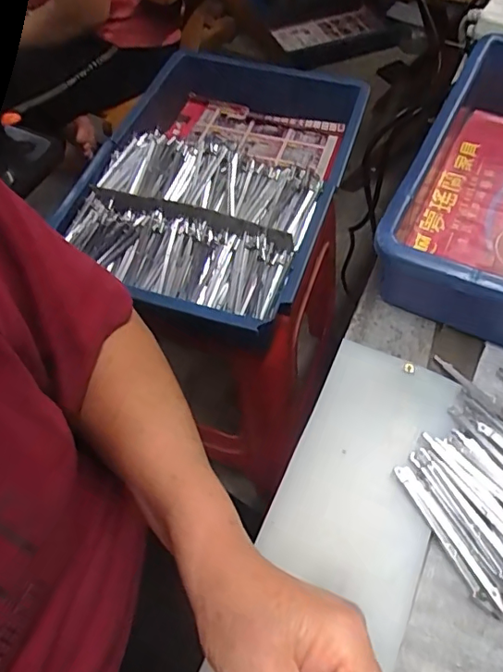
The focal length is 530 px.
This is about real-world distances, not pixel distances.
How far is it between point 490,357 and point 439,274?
8.4 cm

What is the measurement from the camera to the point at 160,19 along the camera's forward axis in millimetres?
1002

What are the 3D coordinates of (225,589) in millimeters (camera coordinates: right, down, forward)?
(-12, 112, 234)

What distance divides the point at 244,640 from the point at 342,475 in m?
0.138

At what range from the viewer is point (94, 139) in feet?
3.155

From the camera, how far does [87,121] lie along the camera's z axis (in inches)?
38.12

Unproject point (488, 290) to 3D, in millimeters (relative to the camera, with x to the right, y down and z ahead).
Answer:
(149, -29, 331)

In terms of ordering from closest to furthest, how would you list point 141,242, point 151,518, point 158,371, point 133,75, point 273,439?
point 151,518 → point 158,371 → point 141,242 → point 273,439 → point 133,75

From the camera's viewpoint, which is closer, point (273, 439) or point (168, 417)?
point (168, 417)

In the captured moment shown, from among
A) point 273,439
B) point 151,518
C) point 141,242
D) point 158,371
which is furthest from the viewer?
point 273,439

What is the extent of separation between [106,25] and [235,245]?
0.586m

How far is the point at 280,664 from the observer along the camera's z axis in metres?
0.213

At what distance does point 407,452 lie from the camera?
0.335 metres

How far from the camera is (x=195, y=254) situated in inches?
21.16

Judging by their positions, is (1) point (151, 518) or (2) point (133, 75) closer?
(1) point (151, 518)

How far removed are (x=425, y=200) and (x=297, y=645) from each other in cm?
36.9

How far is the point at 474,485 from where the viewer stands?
321 mm

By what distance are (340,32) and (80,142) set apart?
1.063 meters

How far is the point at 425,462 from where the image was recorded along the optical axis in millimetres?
331

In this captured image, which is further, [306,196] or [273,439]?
[273,439]

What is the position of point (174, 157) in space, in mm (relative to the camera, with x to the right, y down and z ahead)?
(-88, -203, 601)

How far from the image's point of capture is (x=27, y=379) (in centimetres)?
24.6

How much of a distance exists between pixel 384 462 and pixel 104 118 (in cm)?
87.0
